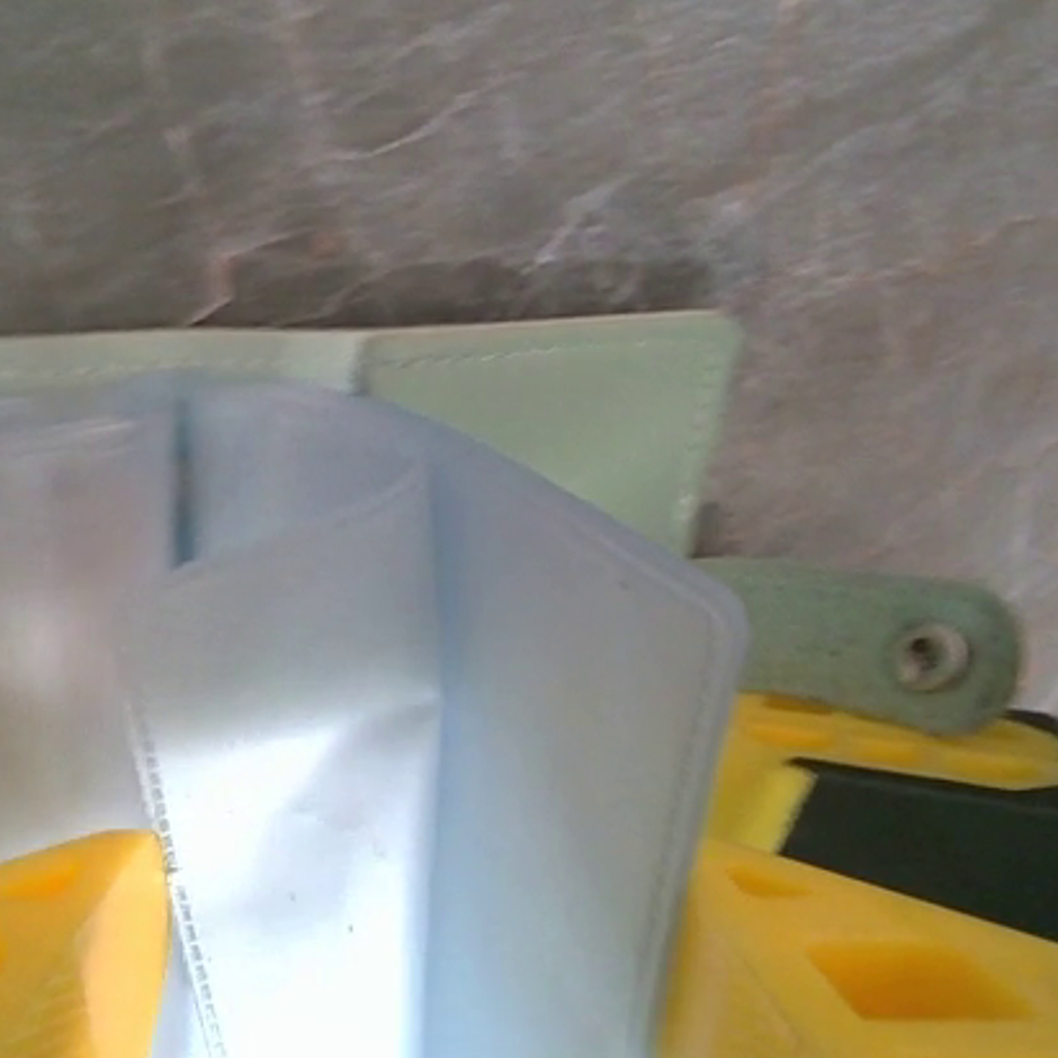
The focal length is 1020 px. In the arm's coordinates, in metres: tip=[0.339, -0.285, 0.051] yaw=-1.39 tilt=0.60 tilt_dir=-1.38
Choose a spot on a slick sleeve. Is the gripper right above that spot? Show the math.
Slick sleeve: pixel (426, 657)
Where the gripper would land: (329, 799)
Error right in the picture ≈ 0.011 m
Error up in the picture ≈ 0.012 m
Picture right, in the arm's axes = (cos(yaw), sin(yaw)) = (cos(-1.39), sin(-1.39)) = (0.180, -0.984)
Picture up, in the arm's axes = (-sin(yaw), cos(yaw)) = (0.984, 0.180)
Move = error right · picture right + error up · picture up = 0.011 · (0.180, -0.984) + 0.012 · (0.984, 0.180) = (0.014, -0.009) m
Goal = tip + move = (0.339, -0.285) + (0.014, -0.009) = (0.353, -0.294) m
Length of the move = √(0.014² + (-0.009)²) = 0.017 m
Lined up (within 0.02 m)? 0.017 < 0.02, so yes
